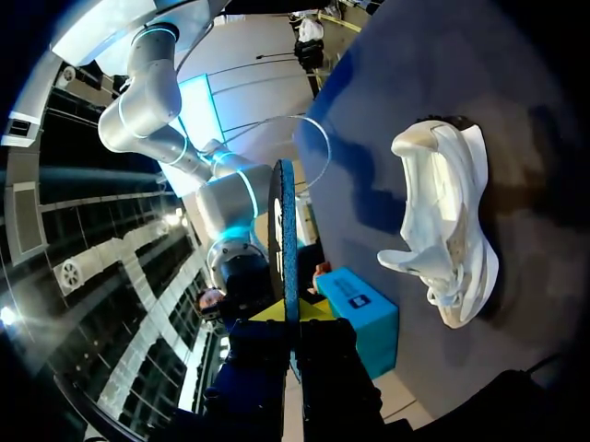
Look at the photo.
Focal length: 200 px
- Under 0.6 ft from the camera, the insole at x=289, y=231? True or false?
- True
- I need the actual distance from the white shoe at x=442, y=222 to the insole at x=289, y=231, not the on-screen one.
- 0.8 ft
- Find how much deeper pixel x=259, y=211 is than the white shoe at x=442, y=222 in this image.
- 0.5 ft
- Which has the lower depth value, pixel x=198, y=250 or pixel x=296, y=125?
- Pixel x=296, y=125
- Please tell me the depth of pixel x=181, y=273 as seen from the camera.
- 16.1 ft
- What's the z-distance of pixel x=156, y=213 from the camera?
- 14.7 ft
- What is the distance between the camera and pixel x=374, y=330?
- 1.4 ft
